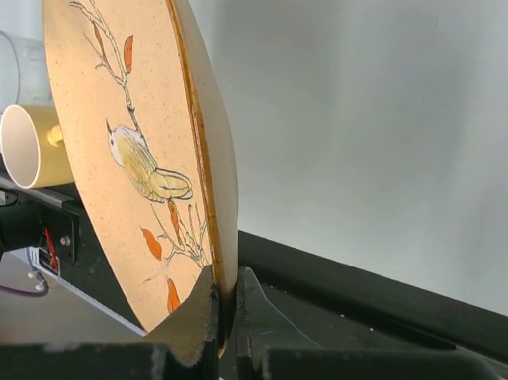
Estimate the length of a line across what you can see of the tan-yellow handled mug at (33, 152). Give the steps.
Actual span ≈ 7.6 cm
Edges: (22, 106), (42, 185)
Span in the image = √((42 - 22)² + (185 - 106)²) = 81 px
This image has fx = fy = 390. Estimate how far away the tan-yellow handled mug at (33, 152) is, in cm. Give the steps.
Distance = focal length × actual span / span in the image = 390 × 7.6 / 81 = 36.6 cm
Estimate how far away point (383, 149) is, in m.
0.257
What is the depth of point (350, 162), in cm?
27.4
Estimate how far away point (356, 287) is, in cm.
30.1
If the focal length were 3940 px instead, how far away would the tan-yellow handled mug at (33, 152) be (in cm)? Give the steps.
Distance = focal length × actual span / span in the image = 3940 × 7.6 / 81 = 369.7 cm
